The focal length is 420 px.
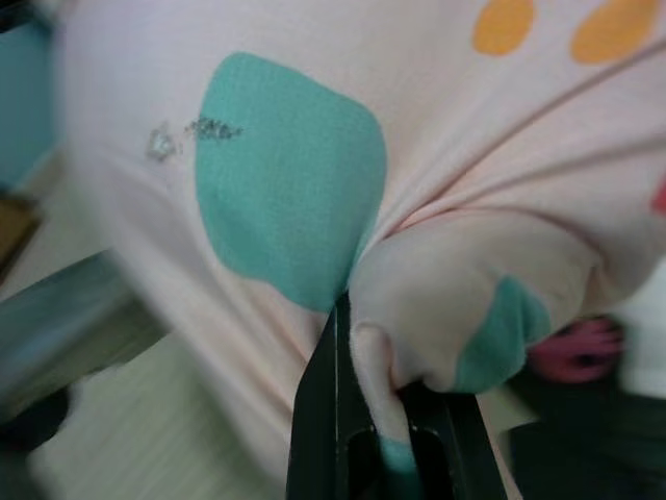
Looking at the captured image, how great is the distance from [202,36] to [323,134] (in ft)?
0.127

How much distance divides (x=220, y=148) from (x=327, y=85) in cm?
2.6

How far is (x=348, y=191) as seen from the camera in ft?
0.288

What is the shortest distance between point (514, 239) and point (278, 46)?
0.202ft

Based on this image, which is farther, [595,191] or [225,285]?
[225,285]

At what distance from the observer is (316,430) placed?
0.063m

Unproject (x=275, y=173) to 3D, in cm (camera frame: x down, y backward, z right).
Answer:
(-1.5, -8.8, -1.2)

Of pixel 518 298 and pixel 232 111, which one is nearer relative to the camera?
pixel 518 298

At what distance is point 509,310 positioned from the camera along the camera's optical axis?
68 mm

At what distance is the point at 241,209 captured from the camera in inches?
3.61

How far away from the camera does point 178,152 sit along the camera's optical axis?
0.099 meters

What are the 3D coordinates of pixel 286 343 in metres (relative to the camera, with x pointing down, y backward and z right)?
(0.022, -0.094, -0.010)

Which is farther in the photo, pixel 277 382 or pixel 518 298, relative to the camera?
pixel 277 382

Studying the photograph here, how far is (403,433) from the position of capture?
61mm

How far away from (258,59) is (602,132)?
0.068 metres

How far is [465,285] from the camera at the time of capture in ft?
0.219

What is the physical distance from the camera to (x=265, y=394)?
0.099 metres

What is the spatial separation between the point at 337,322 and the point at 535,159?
1.86 inches

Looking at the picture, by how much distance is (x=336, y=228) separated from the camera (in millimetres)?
89

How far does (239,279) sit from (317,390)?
0.127 feet

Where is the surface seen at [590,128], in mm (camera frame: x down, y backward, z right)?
(-21, -75, 46)
